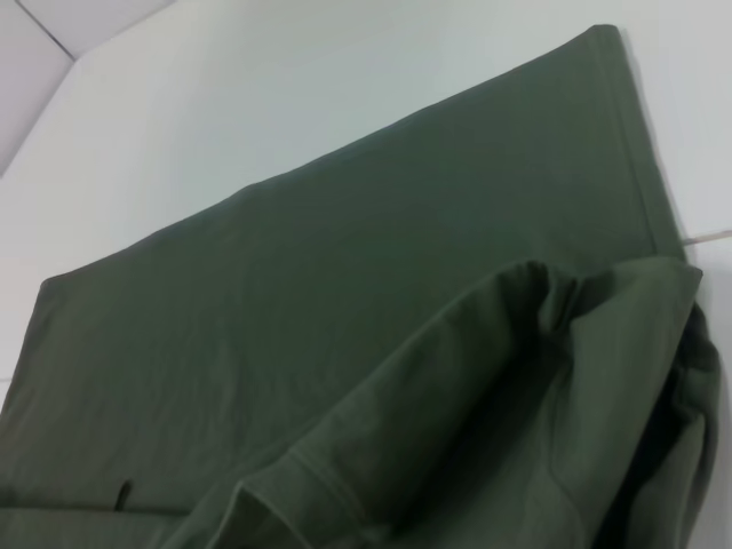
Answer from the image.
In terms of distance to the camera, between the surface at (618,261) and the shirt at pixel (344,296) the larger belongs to the shirt at pixel (344,296).
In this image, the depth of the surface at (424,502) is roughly 30.4 centimetres.
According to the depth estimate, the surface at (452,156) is 45.1 centimetres from the camera.
